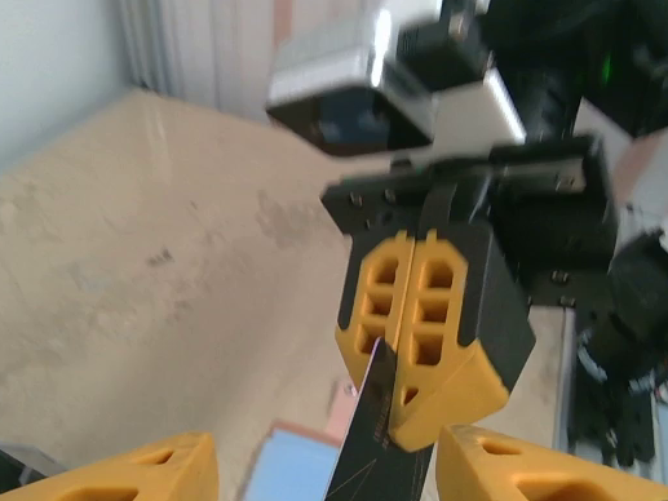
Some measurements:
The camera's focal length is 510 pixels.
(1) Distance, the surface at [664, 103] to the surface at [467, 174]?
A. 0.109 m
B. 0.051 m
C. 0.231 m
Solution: A
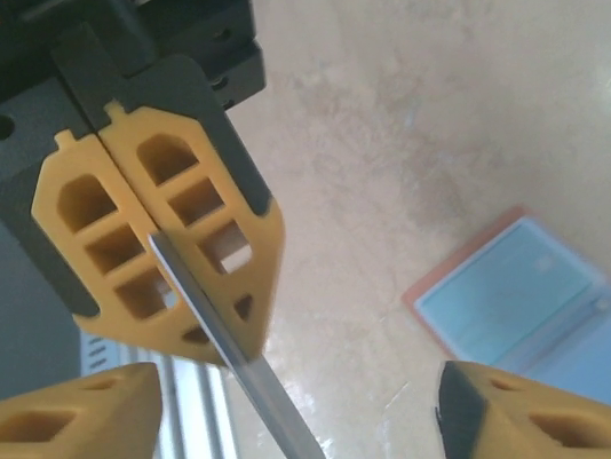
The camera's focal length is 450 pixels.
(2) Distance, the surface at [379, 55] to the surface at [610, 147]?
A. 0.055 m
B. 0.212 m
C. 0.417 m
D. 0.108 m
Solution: B
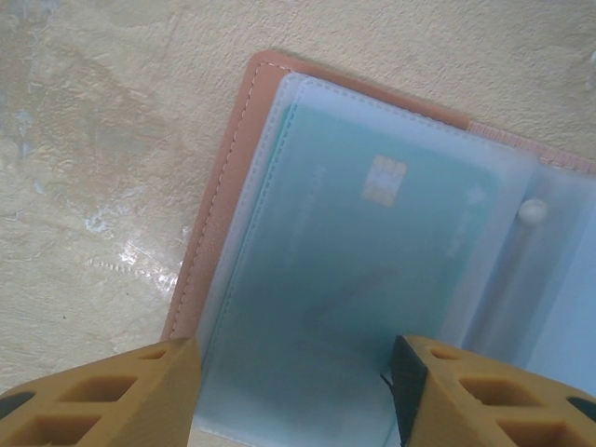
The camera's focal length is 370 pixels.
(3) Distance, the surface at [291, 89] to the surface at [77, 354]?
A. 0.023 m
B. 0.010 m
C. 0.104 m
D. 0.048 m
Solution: C
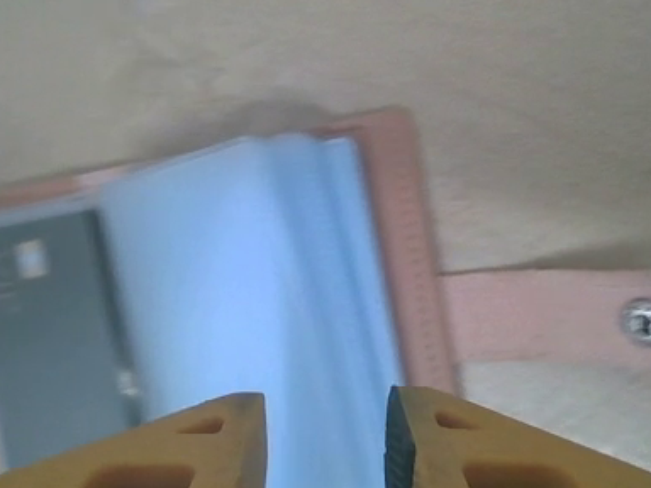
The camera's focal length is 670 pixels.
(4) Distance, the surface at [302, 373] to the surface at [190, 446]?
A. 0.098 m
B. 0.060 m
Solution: A
